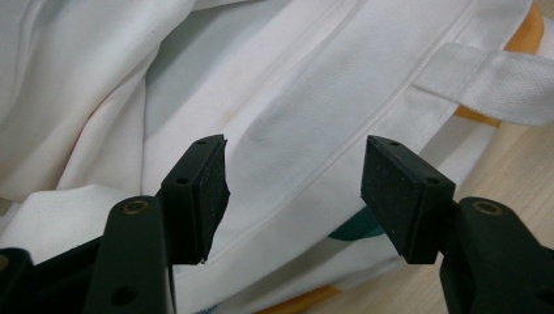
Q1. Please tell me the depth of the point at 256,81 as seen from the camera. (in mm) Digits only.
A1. 188

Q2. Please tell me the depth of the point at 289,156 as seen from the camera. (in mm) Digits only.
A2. 147

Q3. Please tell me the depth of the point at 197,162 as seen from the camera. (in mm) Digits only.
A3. 86

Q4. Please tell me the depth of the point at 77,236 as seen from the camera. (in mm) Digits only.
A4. 136

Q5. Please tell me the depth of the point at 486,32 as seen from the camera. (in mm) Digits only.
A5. 117

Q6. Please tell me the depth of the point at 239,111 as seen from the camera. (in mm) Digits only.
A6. 183

